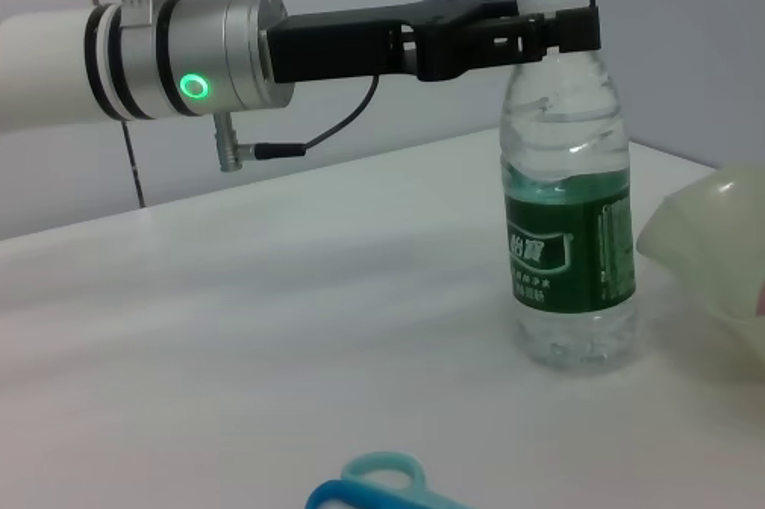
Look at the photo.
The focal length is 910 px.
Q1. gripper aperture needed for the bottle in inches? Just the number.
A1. 2.1

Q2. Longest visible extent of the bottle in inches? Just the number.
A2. 5.6

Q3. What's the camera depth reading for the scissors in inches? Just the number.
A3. 14.0

